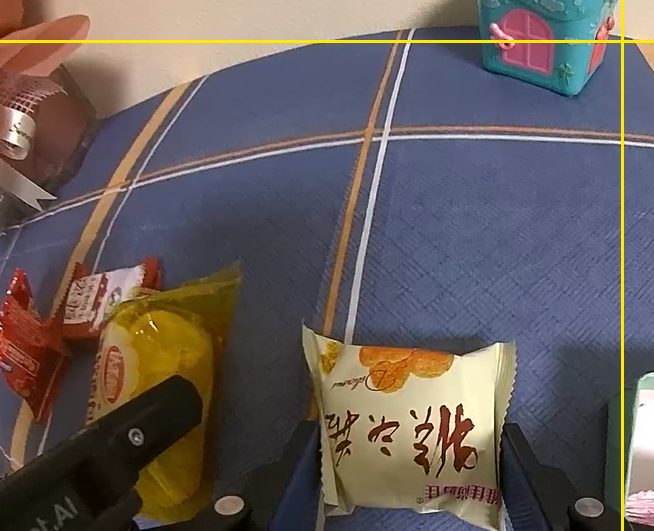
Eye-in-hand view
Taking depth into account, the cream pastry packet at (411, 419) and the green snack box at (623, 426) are 0.068 m apart.
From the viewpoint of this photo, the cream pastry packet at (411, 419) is 0.107 m away.
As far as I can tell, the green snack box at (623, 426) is 0.088 m from the camera.
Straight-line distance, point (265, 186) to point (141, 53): 0.286 m.
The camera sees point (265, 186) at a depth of 0.226 m.
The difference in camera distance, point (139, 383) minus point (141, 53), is -0.228 m.
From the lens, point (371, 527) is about 0.118 m away.
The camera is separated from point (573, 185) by 0.162 m.
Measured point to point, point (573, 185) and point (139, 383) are 0.205 m apart.
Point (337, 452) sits 0.111 m from the camera.
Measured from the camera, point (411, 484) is 0.101 m away.
